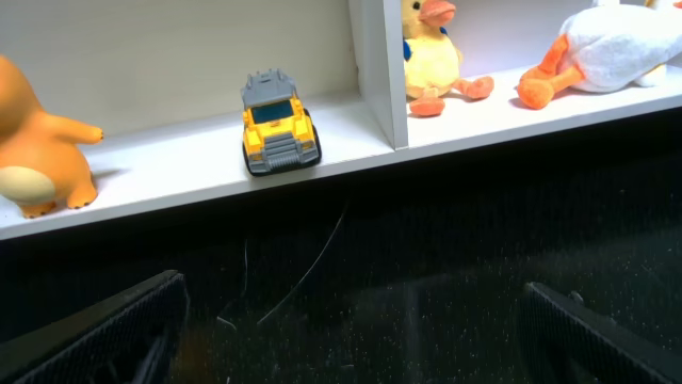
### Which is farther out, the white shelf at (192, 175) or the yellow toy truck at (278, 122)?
The white shelf

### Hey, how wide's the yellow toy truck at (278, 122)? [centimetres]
Approximately 5.3 centimetres

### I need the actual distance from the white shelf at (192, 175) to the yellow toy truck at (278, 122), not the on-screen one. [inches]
Approximately 4.2 inches

